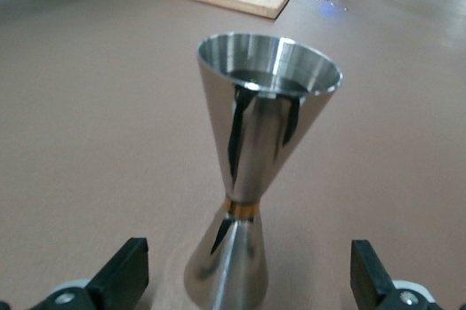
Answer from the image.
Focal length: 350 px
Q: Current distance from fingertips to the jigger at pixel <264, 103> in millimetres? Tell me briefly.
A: The gap between the jaw tips and the jigger at pixel <264, 103> is about 97 mm.
